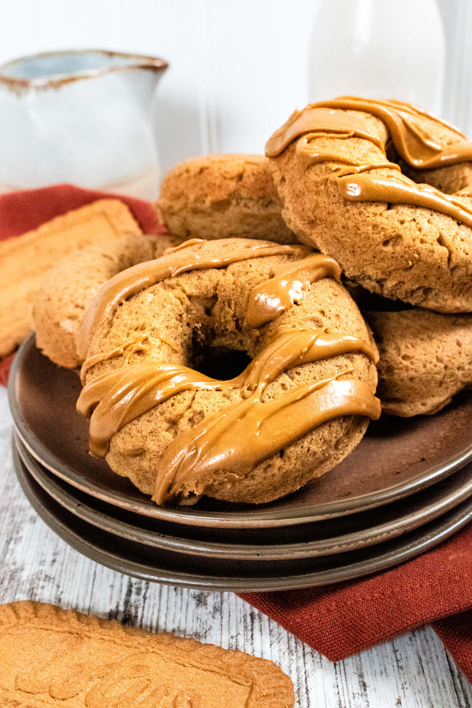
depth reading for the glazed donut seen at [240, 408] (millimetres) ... 241
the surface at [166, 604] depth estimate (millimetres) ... 256
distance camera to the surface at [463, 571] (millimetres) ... 246
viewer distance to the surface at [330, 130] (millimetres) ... 276
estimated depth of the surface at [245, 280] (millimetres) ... 273
